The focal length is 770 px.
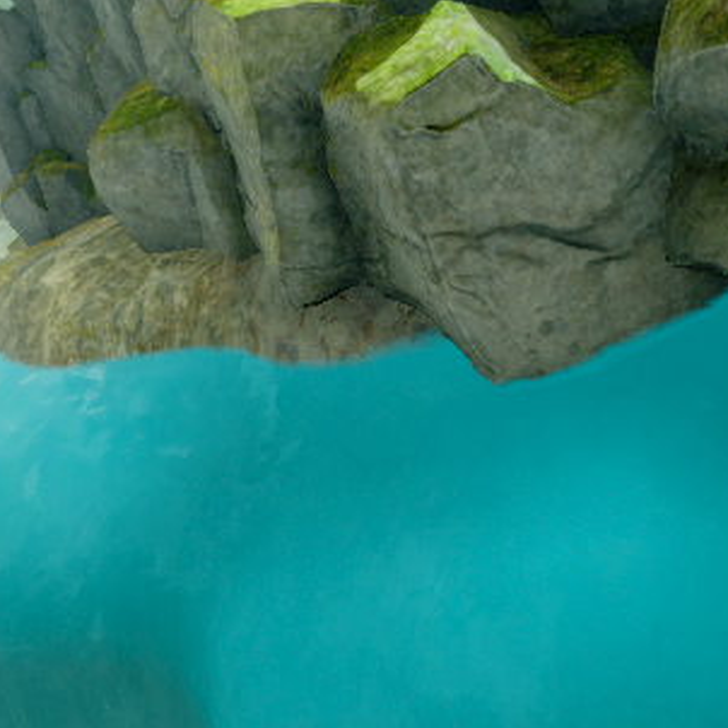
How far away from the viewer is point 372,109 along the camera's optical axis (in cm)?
892

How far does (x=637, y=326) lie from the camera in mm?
10203

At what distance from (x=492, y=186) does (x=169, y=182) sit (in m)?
7.53

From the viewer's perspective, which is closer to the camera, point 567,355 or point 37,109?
point 567,355

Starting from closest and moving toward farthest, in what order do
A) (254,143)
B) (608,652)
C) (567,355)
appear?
(608,652), (567,355), (254,143)

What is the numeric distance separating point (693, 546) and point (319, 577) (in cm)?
508

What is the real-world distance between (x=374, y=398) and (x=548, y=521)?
339cm

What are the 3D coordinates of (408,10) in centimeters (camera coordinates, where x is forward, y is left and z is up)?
(1020, -56, 459)

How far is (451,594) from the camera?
9591 mm

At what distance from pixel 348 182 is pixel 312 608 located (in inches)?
237

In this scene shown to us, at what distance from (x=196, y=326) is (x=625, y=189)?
26.8 feet

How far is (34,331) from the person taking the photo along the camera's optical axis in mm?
16445

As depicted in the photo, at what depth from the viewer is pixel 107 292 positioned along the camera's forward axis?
15.7m

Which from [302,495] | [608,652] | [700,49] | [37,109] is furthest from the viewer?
[37,109]

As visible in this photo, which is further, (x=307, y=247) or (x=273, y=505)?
(x=273, y=505)

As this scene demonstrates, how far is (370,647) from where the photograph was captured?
10.1 m

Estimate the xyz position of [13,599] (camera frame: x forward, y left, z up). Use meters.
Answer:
(15.46, 7.21, -4.83)

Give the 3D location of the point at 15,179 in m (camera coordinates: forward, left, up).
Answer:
(20.91, 9.57, 5.03)

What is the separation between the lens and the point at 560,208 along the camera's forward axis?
9211 millimetres

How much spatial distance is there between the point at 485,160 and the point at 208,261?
23.9ft

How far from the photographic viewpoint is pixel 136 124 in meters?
14.2

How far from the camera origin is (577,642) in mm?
9109

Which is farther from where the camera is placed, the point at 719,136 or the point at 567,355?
the point at 567,355
